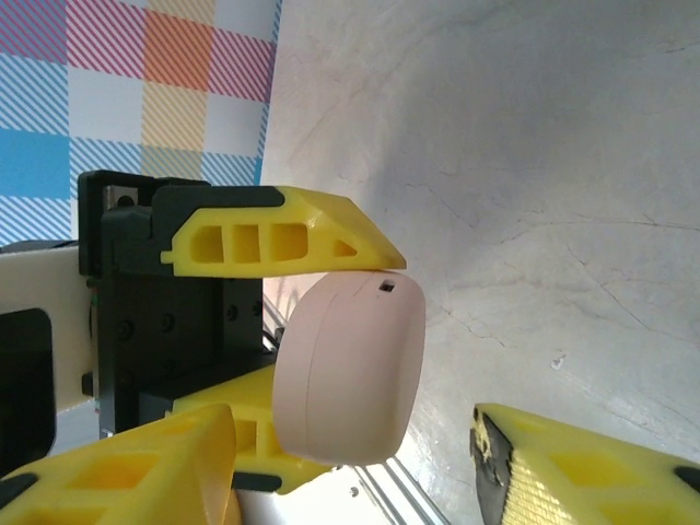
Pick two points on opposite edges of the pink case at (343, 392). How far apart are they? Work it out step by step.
Physical size: about 4.6 cm
Endpoints: (332, 463), (364, 272)
Size in the image = sqrt((364 - 332)^2 + (463 - 272)^2) = 194 px
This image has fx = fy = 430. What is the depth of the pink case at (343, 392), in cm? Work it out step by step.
Depth = focal length * physical size / size in the image = 430 * 4.6 / 194 = 10.2 cm
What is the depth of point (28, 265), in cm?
12.5
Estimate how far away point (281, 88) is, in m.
0.580
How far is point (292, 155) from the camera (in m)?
0.553
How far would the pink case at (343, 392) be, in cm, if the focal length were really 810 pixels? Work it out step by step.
Depth = focal length * physical size / size in the image = 810 * 4.6 / 194 = 19.2 cm
